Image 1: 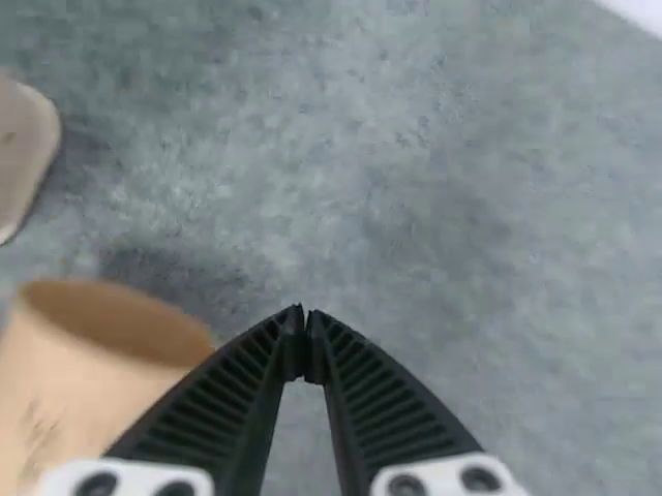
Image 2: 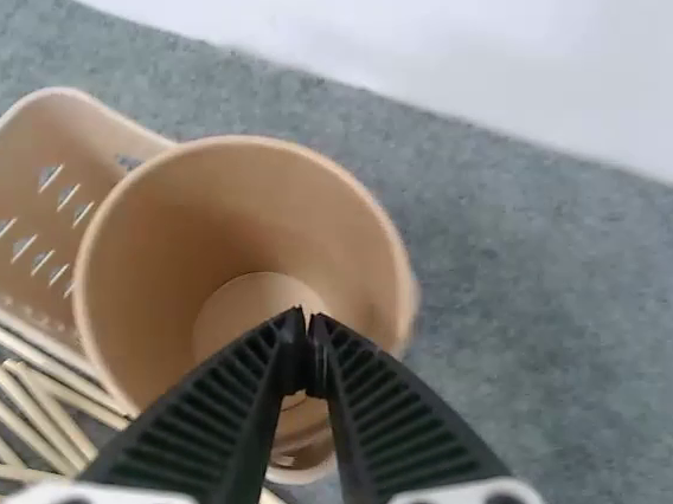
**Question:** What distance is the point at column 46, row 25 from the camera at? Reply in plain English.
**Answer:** The distance from the camera to the point at column 46, row 25 is 385 millimetres.

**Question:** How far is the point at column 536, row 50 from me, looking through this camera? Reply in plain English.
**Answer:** The distance between the lens and the point at column 536, row 50 is 329 millimetres.

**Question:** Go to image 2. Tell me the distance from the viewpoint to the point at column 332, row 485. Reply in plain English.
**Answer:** The picture puts the point at column 332, row 485 at a depth of 288 millimetres.

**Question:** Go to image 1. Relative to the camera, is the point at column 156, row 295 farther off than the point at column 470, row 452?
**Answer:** Yes

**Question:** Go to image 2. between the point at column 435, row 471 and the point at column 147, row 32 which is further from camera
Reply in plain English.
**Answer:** Of the point at column 435, row 471 and the point at column 147, row 32, the camera is farther from the point at column 147, row 32.

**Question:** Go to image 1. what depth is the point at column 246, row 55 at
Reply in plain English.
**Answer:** The camera sees the point at column 246, row 55 at a depth of 213 millimetres.

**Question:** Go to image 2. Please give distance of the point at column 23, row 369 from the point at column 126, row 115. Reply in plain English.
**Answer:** The point at column 23, row 369 and the point at column 126, row 115 are 173 millimetres apart.

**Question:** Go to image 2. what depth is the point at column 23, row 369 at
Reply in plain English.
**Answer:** The picture puts the point at column 23, row 369 at a depth of 302 millimetres.

